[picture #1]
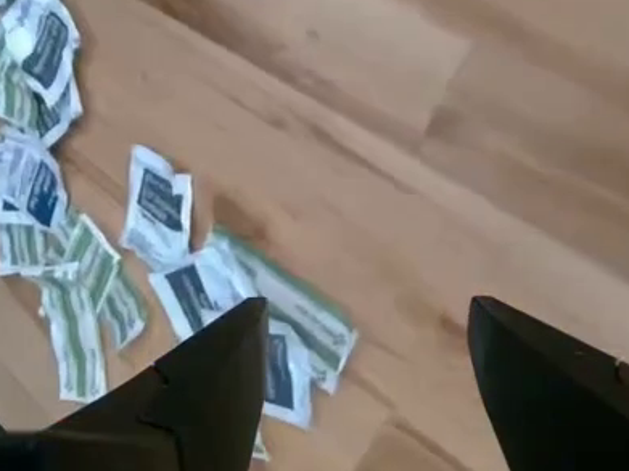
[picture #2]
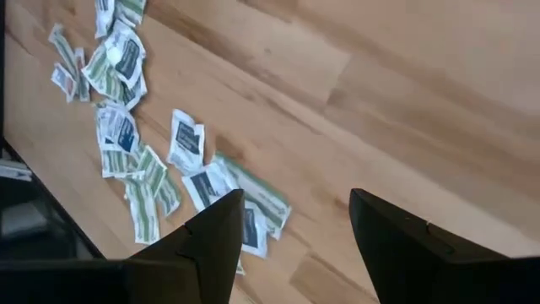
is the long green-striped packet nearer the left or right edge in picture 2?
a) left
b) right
a
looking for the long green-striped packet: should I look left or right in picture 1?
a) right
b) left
b
